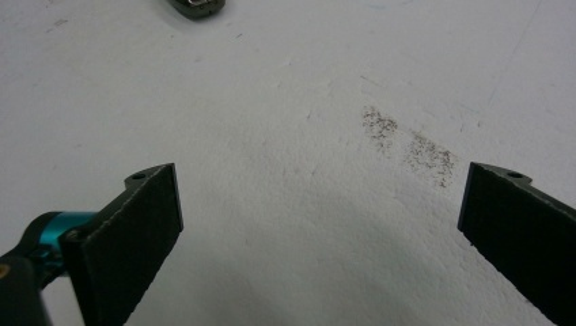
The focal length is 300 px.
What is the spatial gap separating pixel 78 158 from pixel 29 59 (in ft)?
0.305

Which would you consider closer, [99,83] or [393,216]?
[393,216]

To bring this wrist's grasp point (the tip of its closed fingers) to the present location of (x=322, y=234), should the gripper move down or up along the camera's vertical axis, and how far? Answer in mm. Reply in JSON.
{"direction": "down", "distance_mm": 23}

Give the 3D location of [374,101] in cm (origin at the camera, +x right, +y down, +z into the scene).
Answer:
(4.7, -3.3, 15.9)

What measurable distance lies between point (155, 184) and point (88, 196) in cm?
7.8

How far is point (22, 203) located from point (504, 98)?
0.245m

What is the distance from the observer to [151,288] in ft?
0.372

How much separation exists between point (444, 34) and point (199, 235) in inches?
7.41

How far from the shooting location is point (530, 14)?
19.5 centimetres

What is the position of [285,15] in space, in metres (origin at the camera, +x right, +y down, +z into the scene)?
(-0.001, -0.100, 0.200)

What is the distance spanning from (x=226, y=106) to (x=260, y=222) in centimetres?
6.8

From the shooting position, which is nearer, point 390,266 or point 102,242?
point 102,242

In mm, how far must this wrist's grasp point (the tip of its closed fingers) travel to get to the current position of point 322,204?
22

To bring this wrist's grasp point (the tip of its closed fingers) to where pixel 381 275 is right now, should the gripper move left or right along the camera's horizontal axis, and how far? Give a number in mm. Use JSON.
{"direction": "right", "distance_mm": 27}

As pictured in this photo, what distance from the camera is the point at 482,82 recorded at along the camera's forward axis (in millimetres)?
165

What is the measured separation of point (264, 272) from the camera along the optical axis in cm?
11.6

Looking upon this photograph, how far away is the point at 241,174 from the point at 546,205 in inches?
4.25

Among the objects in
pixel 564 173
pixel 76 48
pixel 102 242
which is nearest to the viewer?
pixel 102 242

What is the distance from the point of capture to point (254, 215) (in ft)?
0.419

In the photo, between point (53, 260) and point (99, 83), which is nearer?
point (53, 260)

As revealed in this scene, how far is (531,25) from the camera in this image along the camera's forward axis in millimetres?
189

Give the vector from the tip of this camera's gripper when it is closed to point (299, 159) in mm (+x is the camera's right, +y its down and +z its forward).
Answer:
(-3, -8, 29)

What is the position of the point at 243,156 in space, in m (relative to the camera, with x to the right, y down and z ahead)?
(-0.021, -0.003, 0.143)

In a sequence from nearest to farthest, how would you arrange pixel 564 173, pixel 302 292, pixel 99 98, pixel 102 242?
pixel 102 242 → pixel 302 292 → pixel 564 173 → pixel 99 98

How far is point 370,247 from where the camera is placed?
0.393ft

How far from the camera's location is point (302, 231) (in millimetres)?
124

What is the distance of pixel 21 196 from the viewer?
13.4 cm
